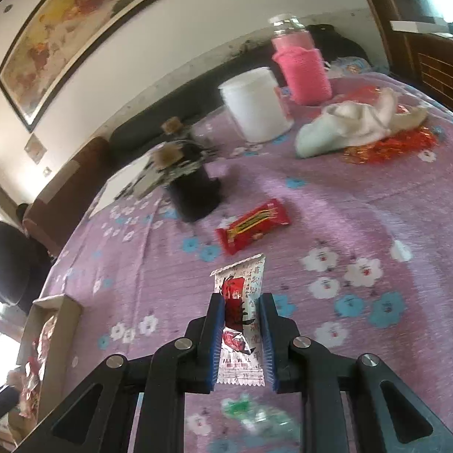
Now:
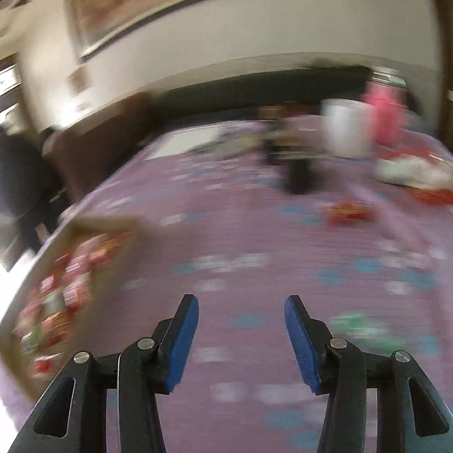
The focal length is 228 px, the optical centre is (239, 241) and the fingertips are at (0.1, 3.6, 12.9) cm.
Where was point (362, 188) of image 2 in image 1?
[271, 181]
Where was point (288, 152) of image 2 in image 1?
[175, 171]
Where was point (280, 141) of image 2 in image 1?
[164, 162]
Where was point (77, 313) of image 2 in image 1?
[39, 393]
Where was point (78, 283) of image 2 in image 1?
[43, 364]
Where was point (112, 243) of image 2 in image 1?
[55, 322]
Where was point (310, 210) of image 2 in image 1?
[210, 237]
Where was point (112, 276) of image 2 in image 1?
[57, 356]
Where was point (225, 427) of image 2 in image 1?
out of view
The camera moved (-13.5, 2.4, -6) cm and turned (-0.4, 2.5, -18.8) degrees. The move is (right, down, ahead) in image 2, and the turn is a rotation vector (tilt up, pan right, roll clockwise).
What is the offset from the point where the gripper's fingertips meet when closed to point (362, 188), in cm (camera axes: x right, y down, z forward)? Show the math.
Match in image 1: (271, 181)
Lens distortion: too large to triangulate
Estimated depth ~ 29.1 cm
Right of the camera ~ 17.7 cm
Down from the camera ~ -7.6 cm
Offset = (right, down, depth) - fingertips = (17.7, -7.6, 29.1) - (0.1, 3.6, 12.9) = (17.6, -11.2, 16.2) cm
Between the fingers? no
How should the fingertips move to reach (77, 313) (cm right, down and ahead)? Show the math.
Match in image 1: (39, 393)
Lens distortion: too large to triangulate
Estimated depth ~ 22.1 cm
Right of the camera ~ -20.3 cm
Down from the camera ~ 9.0 cm
Offset = (right, down, depth) - fingertips = (-20.3, 9.0, 22.1) - (0.1, 3.6, 12.9) = (-20.4, 5.4, 9.2) cm
Between the fingers? no
